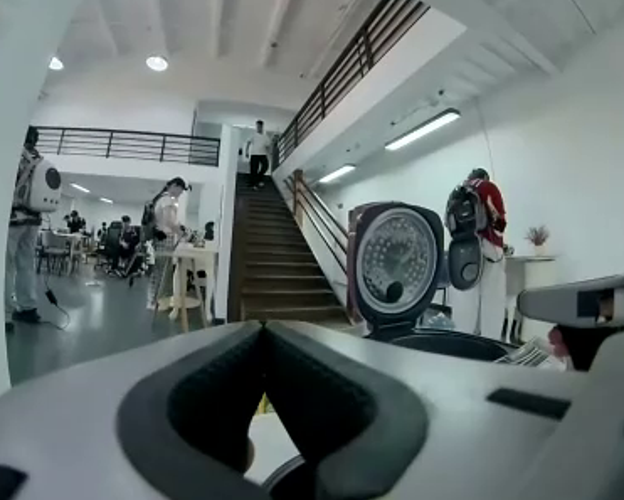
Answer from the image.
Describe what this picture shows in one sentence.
Past a gripper in the foreground, a large bright room has an open-lidded appliance on the right, a staircase with someone on it in the middle, and several people standing or sitting around, some wearing backpacks.

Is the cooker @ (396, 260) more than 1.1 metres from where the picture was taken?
no

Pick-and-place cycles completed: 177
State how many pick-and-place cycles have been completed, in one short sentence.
177 pick-and-place cycles have been completed.

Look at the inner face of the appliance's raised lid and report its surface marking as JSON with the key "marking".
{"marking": "many small round dots or dimples"}

